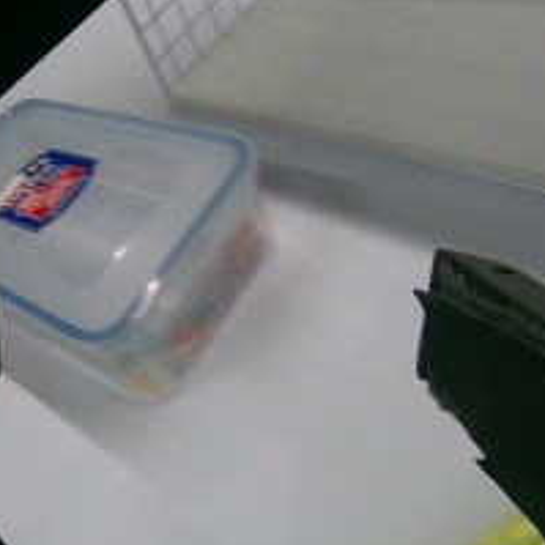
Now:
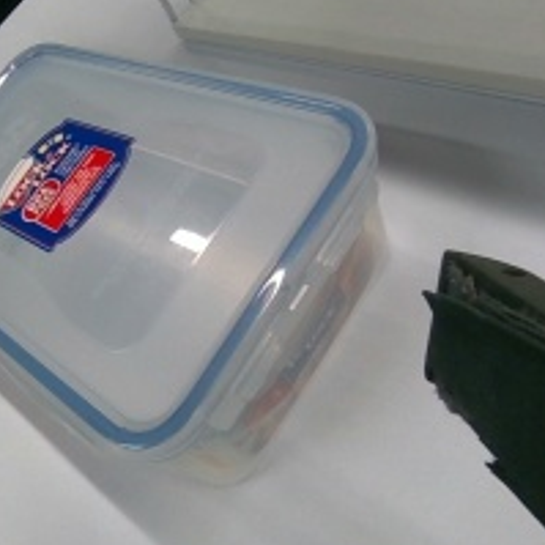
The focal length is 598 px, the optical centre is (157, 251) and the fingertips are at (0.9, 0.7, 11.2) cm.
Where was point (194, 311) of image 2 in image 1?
[131, 266]
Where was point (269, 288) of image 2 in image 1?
[182, 250]
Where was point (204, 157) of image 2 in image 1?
[143, 172]
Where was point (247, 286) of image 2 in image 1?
[167, 251]
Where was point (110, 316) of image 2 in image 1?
[77, 272]
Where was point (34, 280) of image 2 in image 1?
[23, 253]
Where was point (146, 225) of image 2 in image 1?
[103, 215]
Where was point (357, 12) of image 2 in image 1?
[301, 91]
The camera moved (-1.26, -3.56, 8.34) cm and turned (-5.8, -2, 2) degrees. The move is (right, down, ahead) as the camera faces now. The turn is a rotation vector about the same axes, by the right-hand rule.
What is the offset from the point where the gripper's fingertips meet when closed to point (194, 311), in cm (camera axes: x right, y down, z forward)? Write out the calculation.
Same point in image 1: (131, 266)
Lens distortion: small
With the camera's turn undone = (131, 266) rotated by (5.8, 2, -2) degrees = (151, 206)
Disparity in y = 206 - 311 = -105 px
Pixels from centre = 206 - 251 = -45 px
Depth = (focal length * move down - pixels from centre * move ahead) / disparity = (598 * (-3.56) - (-45) * 8.34) / (-105) = (-2128.88 - (-375.3)) / (-105) = -1753.58 / (-105) = 16.7 cm
Right of the camera = (x - centre x) * depth / focal length = (194 - 157) * 16.7 / 598 = 1.0 cm
Down from the camera = (y - centre y) * depth / focal length = (311 - 251) * 16.7 / 598 = 1.7 cm
Offset = (right, down, depth) - fingertips = (1.0, 1.7, 16.7) - (0.9, 0.7, 11.2) = (0.1, 1.0, 5.5) cm
Between the fingers? no
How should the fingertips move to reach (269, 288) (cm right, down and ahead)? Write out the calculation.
Same point in image 1: (182, 250)
Lens distortion: small
With the camera's turn undone = (182, 250) rotated by (5.8, 2, -2) degrees = (202, 188)
Disparity in y = 188 - 288 = -100 px
Pixels from centre = 188 - 251 = -63 px
Depth = (focal length * move down - pixels from centre * move ahead) / disparity = (598 * (-3.56) - (-63) * 8.34) / (-100) = (-2128.88 - (-525.42)) / (-100) = -1603.46 / (-100) = 16.0 cm
Right of the camera = (x - centre x) * depth / focal length = (269 - 157) * 16.0 / 598 = 3.0 cm
Down from the camera = (y - centre y) * depth / focal length = (288 - 251) * 16.0 / 598 = 1.0 cm
Offset = (right, down, depth) - fingertips = (3.0, 1.0, 16.0) - (0.9, 0.7, 11.2) = (2.1, 0.3, 4.8) cm
Between the fingers? no
